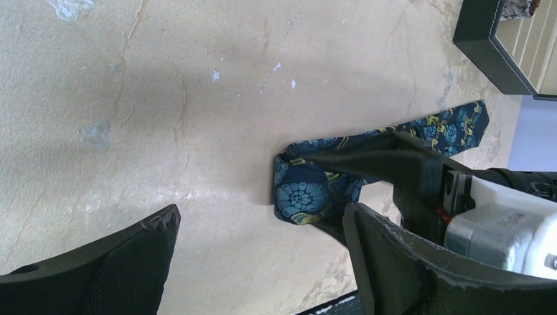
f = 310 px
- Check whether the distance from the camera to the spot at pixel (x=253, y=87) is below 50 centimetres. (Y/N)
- Y.
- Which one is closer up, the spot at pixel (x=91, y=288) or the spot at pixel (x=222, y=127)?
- The spot at pixel (x=91, y=288).
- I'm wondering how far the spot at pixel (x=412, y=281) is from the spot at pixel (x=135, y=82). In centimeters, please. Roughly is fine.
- ~18 centimetres.
